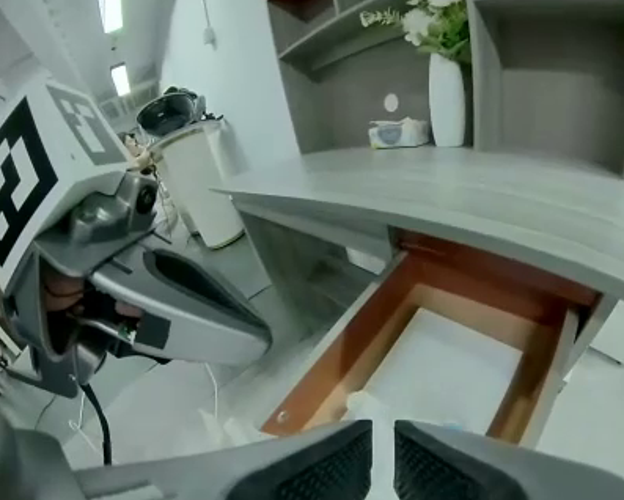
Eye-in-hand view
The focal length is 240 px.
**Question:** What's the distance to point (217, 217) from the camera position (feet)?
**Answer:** 5.4 ft

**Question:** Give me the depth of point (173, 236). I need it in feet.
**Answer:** 6.6 ft

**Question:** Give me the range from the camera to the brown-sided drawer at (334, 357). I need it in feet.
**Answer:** 0.7 ft

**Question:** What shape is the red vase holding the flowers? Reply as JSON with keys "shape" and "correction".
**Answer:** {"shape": "tall and slender", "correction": "the vase is white, not red"}

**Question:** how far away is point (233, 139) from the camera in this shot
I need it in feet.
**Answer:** 5.6 ft

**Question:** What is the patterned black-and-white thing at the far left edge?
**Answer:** A square fiducial marker

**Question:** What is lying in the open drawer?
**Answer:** A flat white rectangular item

